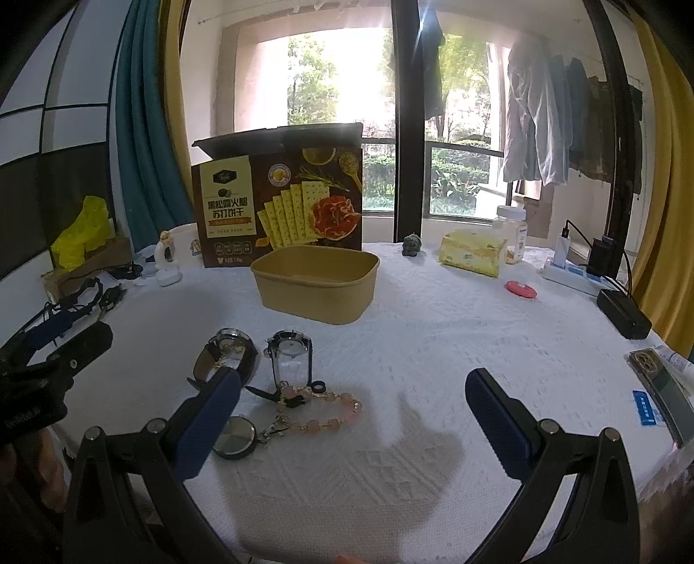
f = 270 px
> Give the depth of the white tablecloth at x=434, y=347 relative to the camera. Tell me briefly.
The white tablecloth at x=434, y=347 lies at roughly 27.1 cm from the camera.
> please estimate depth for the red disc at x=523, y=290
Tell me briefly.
The distance between the lens and the red disc at x=523, y=290 is 35.8 cm.
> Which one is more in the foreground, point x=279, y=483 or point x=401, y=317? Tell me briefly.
Measured from the camera, the closer of point x=279, y=483 and point x=401, y=317 is point x=279, y=483.
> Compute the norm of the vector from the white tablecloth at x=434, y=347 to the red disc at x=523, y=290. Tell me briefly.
Straight-line distance, the white tablecloth at x=434, y=347 to the red disc at x=523, y=290: 21.2 cm.
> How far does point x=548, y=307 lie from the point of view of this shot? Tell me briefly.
The range from the camera to point x=548, y=307 is 32.2 cm.
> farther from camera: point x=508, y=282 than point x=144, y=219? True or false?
false
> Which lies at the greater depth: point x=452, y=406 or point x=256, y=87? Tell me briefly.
Comparing point x=256, y=87 and point x=452, y=406, the more distant object is point x=256, y=87.
